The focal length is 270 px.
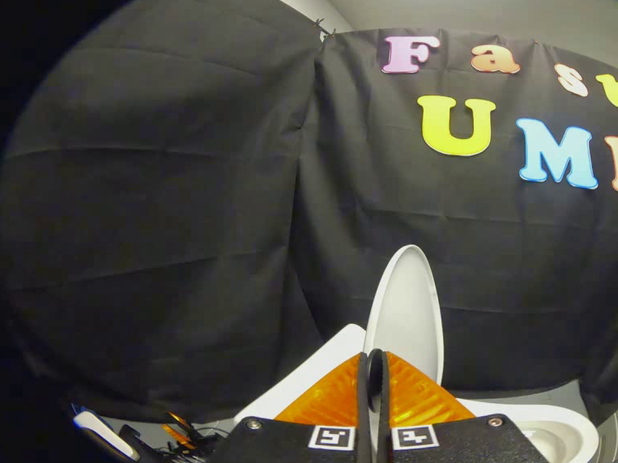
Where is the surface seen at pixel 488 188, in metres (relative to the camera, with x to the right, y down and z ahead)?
(0.654, -0.201, 0.813)

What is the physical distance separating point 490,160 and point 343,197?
24.42 inches

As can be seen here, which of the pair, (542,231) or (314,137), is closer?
(542,231)

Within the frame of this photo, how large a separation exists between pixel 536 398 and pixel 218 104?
6.368ft

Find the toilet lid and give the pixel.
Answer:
(409, 308)

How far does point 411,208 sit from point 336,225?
1.016 ft

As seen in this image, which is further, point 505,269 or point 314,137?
point 314,137

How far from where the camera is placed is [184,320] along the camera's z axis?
74.6cm

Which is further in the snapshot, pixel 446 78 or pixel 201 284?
pixel 446 78

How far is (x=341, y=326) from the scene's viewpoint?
1114mm

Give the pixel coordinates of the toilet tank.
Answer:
(308, 373)

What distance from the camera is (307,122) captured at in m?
1.11

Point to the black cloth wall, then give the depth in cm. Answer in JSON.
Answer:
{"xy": [162, 211], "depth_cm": 70.8}

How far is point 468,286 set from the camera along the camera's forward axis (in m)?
0.84

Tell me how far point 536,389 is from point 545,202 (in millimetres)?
1020

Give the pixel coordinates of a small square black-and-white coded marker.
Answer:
(331, 437)

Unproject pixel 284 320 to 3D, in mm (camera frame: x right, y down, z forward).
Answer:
(-119, 424, 1073)

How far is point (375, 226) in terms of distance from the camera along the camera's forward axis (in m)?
1.03

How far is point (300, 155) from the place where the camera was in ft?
3.61

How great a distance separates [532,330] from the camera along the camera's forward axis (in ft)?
2.31

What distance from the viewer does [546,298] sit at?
681mm

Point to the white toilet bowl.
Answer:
[567, 434]
